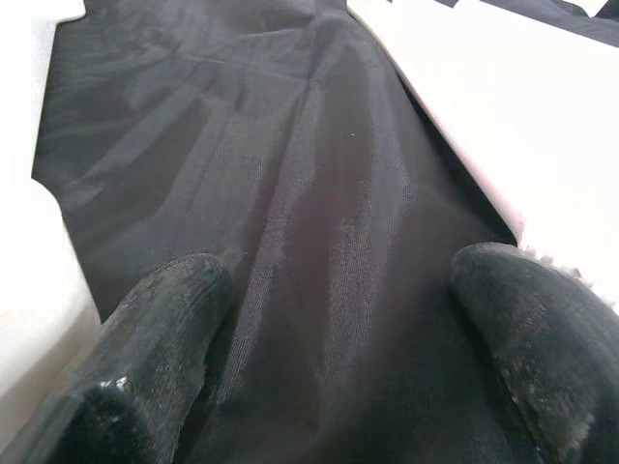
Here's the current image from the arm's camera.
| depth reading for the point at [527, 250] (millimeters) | 98 |
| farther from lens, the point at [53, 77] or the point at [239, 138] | point at [53, 77] |
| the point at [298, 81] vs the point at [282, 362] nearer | point at [282, 362] |
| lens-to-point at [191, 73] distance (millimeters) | 208 |
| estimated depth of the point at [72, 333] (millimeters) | 71 |
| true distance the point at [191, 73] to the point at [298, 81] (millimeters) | 65 |
